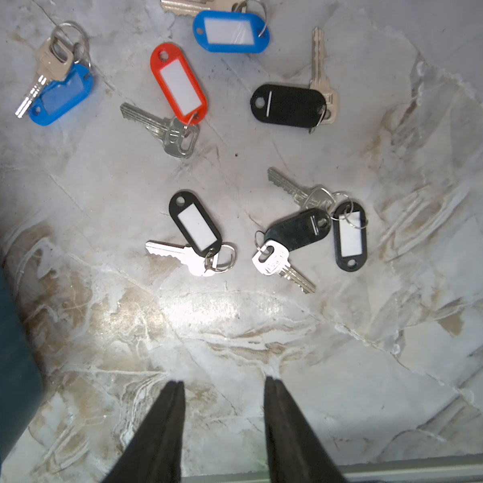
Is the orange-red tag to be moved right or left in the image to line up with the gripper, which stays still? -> Right
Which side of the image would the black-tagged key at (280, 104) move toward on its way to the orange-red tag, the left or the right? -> Left
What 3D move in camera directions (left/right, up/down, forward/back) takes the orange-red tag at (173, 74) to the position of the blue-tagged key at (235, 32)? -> 4 cm right / 2 cm up / 1 cm back
